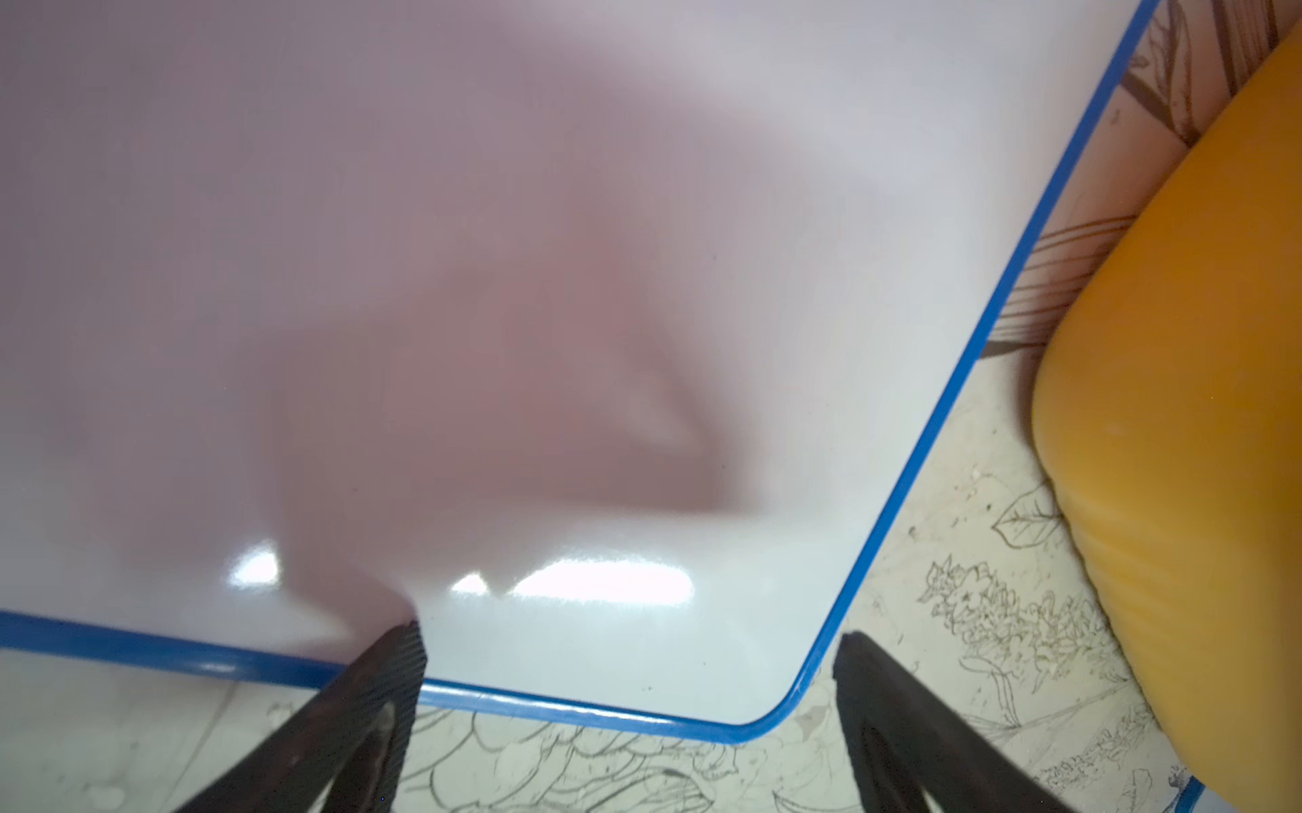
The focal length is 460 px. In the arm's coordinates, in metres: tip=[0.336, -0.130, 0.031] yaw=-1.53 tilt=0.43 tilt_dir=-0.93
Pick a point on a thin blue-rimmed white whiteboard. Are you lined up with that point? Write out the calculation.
Thin blue-rimmed white whiteboard: at (563, 280)
Where the gripper would land: (601, 596)
Offset right in the picture: about -0.007 m
Offset up in the picture: about 0.071 m
Picture right, in the arm's axes = (cos(yaw), sin(yaw)) = (cos(-1.53), sin(-1.53)) = (0.041, -0.999)
Picture up, in the arm's axes = (-sin(yaw), cos(yaw)) = (0.999, 0.041)
Move = offset right * picture right + offset up * picture up = -0.007 * (0.041, -0.999) + 0.071 * (0.999, 0.041) = (0.071, 0.010) m
Goal = tip + move = (0.336, -0.130) + (0.071, 0.010) = (0.407, -0.120) m
Distance to move = sqrt(0.071^2 + 0.010^2) = 0.072 m
Lined up (within 0.02 m)? 0.072 >= 0.02, so no
